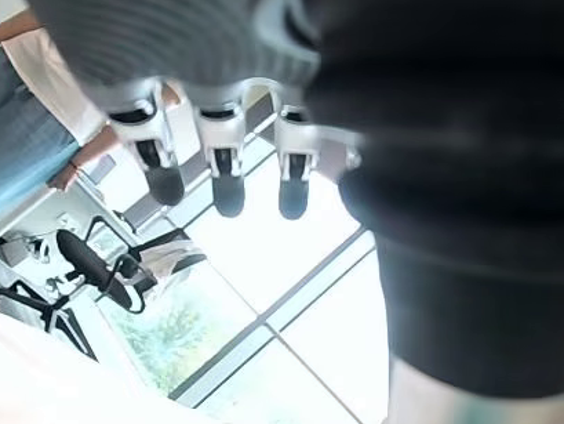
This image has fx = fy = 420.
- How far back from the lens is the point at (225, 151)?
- about 165 mm
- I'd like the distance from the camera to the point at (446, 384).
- about 66 mm
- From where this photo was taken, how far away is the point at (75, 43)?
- about 85 mm
